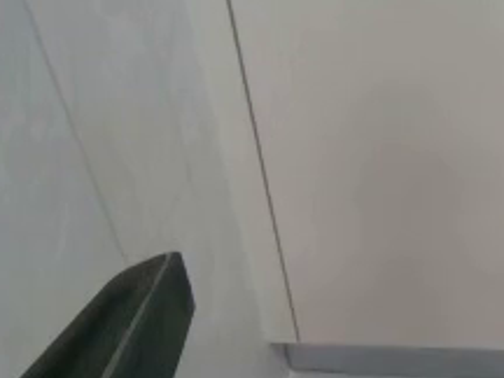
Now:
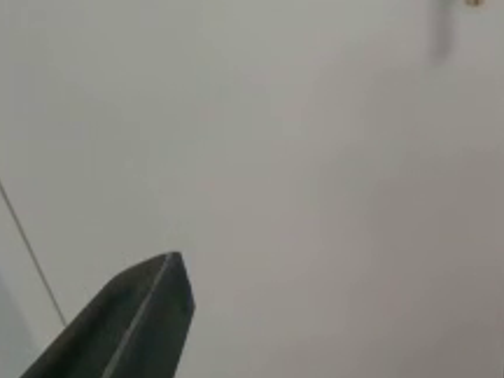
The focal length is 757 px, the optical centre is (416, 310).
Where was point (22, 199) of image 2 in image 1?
[270, 123]
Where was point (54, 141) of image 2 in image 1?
[313, 67]
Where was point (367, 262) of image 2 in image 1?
out of view
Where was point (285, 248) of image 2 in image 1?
[500, 165]
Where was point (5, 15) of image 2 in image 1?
out of view
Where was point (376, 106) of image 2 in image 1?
out of view
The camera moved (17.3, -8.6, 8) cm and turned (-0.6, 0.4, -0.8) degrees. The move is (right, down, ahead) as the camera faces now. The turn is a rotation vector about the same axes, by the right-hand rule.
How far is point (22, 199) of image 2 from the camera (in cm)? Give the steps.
In image 1: (270, 123)
Lens distortion: small
Corrected for the turn = (270, 123) rotated by (0.6, -0.4, 0.8) degrees = (267, 112)
Shift in x = 267 - 22 = 245 px
Pixels from centre = 267 - 416 = -149 px
Depth = (focal length * move right - pixels from centre * move ahead) / shift = (757 * 17.3 - (-149) * 8) / 245 = (13096.1 - (-1192)) / 245 = 14288.1 / 245 = 58.3 cm
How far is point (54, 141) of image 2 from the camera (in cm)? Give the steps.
In image 1: (313, 67)
Lens distortion: small
Corrected for the turn = (313, 67) rotated by (0.6, -0.4, 0.8) degrees = (311, 57)
Shift in x = 311 - 54 = 257 px
Pixels from centre = 311 - 416 = -105 px
Depth = (focal length * move right - pixels from centre * move ahead) / shift = (757 * 17.3 - (-105) * 8) / 257 = (13096.1 - (-840)) / 257 = 13936.1 / 257 = 54.2 cm
